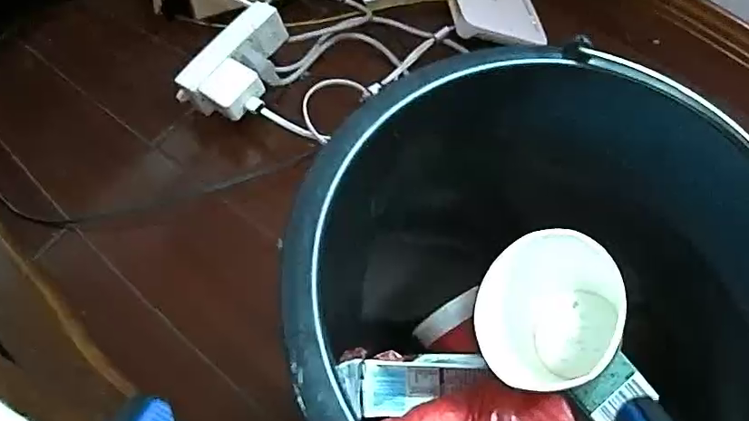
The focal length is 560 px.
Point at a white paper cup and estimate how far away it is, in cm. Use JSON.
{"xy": [552, 309], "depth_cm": 24.4}
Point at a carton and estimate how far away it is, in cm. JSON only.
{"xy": [403, 385], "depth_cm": 32.6}
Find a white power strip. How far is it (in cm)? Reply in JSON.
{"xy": [230, 63], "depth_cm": 52.3}
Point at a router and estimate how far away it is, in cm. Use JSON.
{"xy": [493, 4], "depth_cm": 60.6}
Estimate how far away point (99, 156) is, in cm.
53.1
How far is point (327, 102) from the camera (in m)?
0.559
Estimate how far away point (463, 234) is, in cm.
34.9
